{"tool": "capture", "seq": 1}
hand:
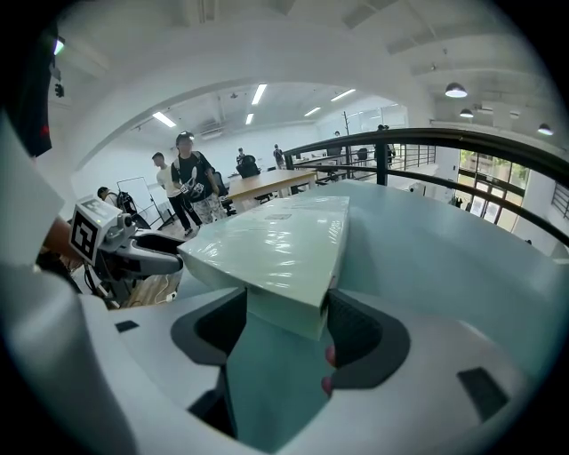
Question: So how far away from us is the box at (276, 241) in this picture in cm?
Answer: Approx. 14.3 cm

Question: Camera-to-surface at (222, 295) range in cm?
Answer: Approx. 8.1 cm

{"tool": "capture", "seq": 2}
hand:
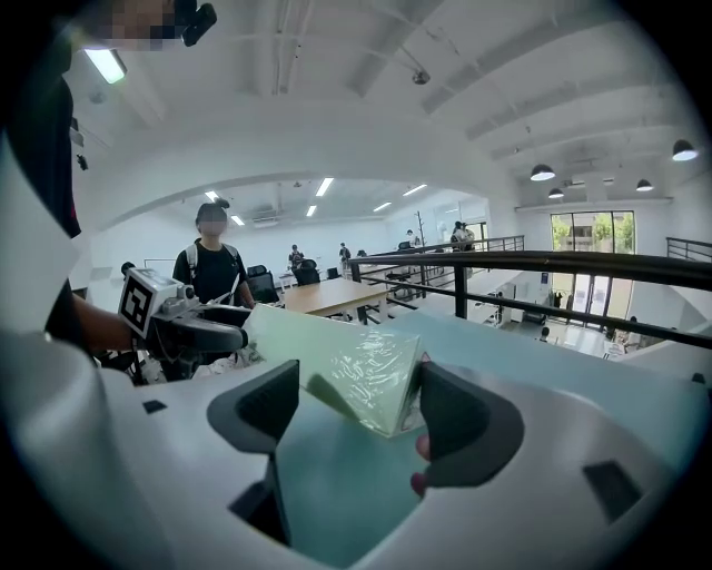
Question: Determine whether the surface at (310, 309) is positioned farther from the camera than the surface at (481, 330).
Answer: Yes

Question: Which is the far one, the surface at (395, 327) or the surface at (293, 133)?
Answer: The surface at (293, 133)

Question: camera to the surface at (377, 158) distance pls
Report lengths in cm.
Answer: Approx. 217.5 cm

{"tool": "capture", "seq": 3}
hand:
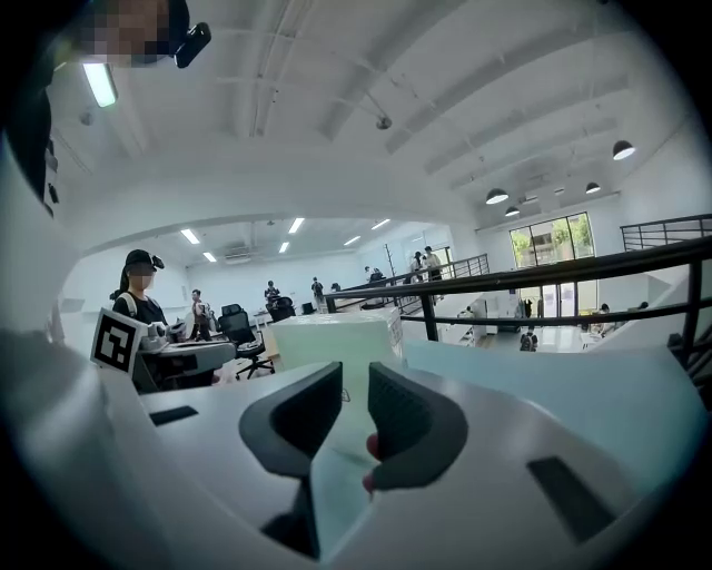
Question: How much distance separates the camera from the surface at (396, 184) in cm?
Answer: Approx. 335.5 cm

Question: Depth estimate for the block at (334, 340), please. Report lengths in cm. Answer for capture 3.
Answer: Approx. 24.0 cm

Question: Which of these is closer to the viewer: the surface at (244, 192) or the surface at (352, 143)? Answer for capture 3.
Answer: The surface at (244, 192)

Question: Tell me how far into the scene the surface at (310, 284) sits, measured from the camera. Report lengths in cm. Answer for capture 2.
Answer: Approx. 230.0 cm

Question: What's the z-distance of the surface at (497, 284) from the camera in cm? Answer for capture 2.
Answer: Approx. 371.6 cm

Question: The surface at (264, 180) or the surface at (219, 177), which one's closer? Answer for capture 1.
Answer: The surface at (264, 180)

